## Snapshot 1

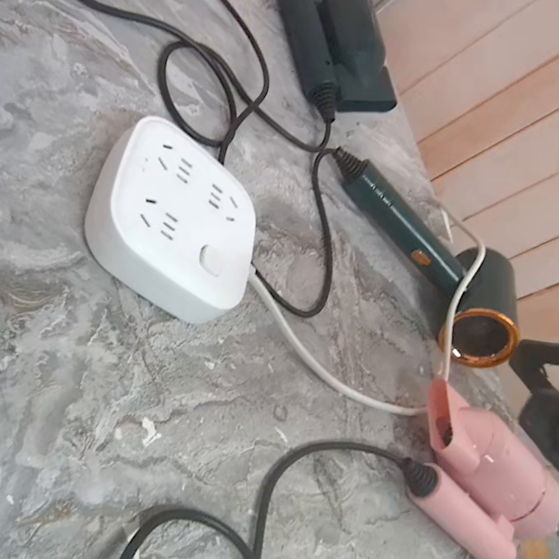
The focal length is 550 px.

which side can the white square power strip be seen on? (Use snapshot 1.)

Left.

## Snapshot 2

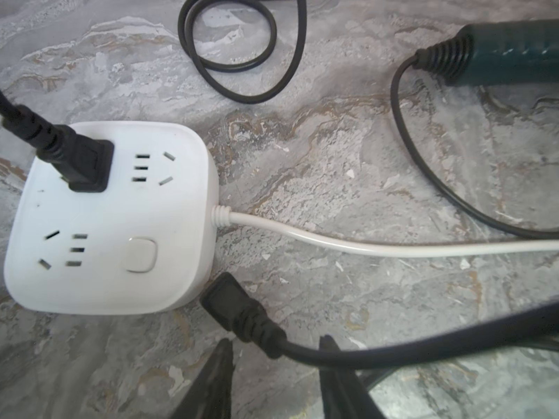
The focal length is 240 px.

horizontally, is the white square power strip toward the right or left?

Left.

